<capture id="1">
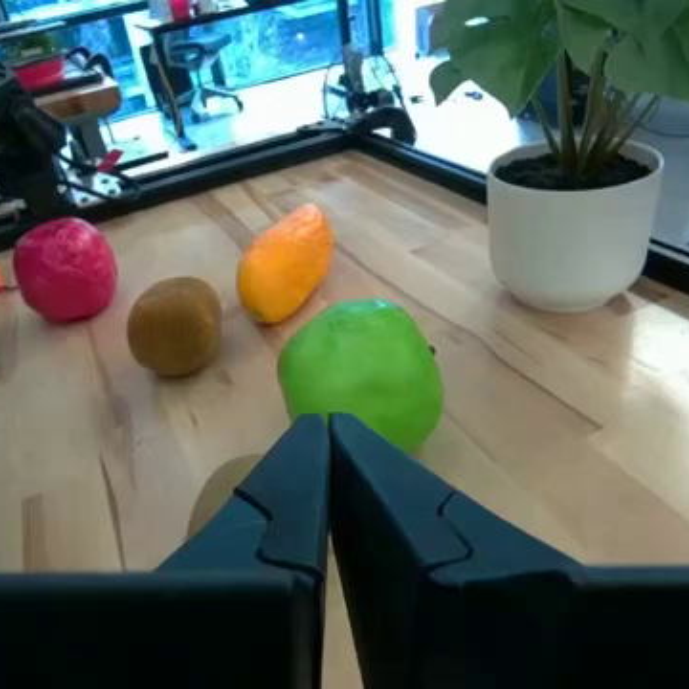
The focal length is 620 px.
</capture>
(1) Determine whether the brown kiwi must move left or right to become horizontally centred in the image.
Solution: right
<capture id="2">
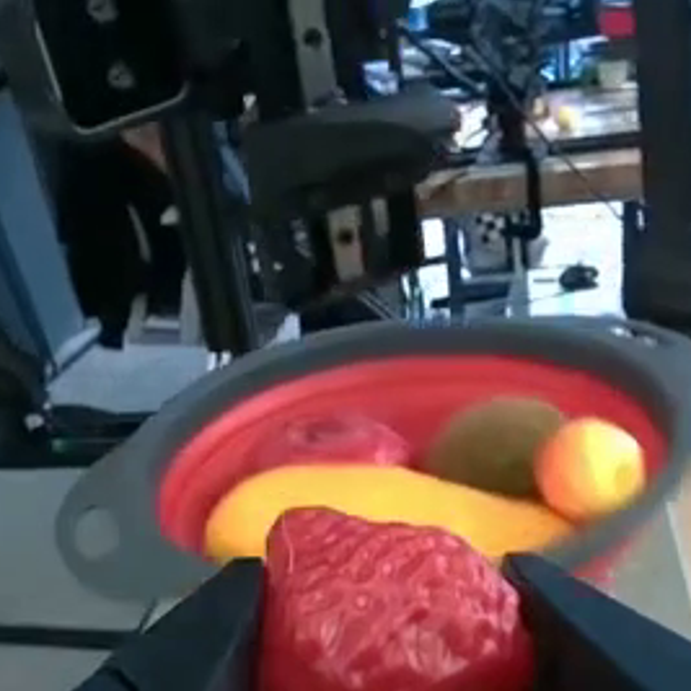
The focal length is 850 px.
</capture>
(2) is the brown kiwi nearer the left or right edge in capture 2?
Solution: right
